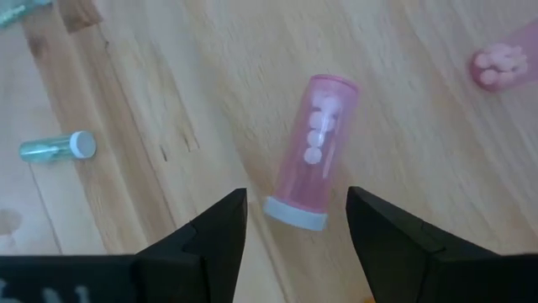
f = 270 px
Input: If I drag the white cap at pixel (82, 146) straight away from the pink bottle at pixel (298, 203), which way does it move in the image, left or right?
Output: Left
Input: In a mirror-image copy of this picture, where would the white cap at pixel (82, 146) be relative to the pink bottle at pixel (298, 203): left or right?
Output: Right
